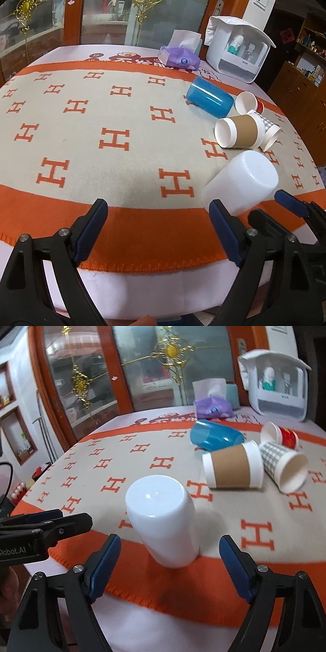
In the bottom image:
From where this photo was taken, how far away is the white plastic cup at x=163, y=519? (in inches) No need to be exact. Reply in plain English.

Looking through the camera, the white plastic cup at x=163, y=519 is about 4 in away.

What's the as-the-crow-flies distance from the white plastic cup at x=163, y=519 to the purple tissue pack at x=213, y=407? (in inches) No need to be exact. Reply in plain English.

The white plastic cup at x=163, y=519 and the purple tissue pack at x=213, y=407 are 21 in apart.

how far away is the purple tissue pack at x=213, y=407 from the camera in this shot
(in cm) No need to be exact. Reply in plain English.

The estimated depth of the purple tissue pack at x=213, y=407 from the camera is 49 cm.

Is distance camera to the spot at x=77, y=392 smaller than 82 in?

yes

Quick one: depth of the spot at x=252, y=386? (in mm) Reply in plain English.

The depth of the spot at x=252, y=386 is 466 mm.

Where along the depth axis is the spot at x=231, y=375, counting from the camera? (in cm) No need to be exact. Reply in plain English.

The z-distance from the camera to the spot at x=231, y=375 is 59 cm.

